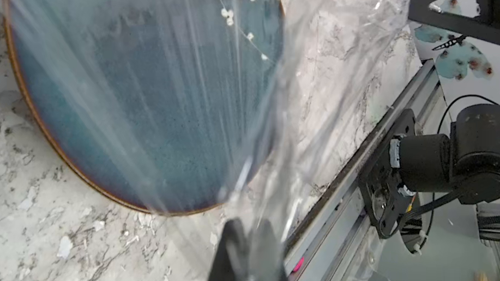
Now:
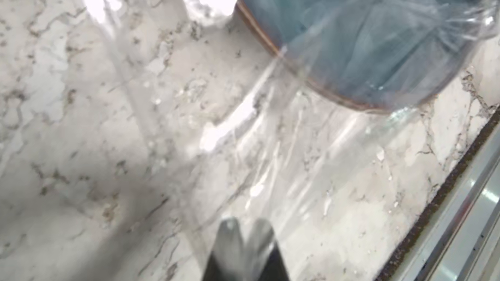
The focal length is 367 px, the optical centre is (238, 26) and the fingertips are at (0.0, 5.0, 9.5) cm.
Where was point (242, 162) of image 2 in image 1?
[91, 262]
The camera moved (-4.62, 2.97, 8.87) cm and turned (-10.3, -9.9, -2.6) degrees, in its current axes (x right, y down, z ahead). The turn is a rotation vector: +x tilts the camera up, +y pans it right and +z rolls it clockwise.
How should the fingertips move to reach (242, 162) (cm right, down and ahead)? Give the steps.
Same point in image 1: (91, 262)
Lens distortion: small
Corrected for the turn = (91, 262) rotated by (10.3, 9.9, 2.6) degrees = (162, 164)
Shift in x = 162 - 242 = -80 px
Pixels from centre = 162 - 238 = -76 px
Depth = (focal length · move right - pixels from centre · move ahead) / shift = (367 · (-4.62) - (-76) · 8.87) / (-80) = (-1695.54 - (-674.12)) / (-80) = -1021.42 / (-80) = 12.8 cm
Right of the camera ≈ 0.1 cm
Down from the camera ≈ 4.5 cm
From the fingertips = (right, down, depth) - fingertips = (0.1, 4.5, 12.8) - (0.0, 5.0, 9.5) = (0.1, -0.5, 3.3) cm
Between the fingers? no
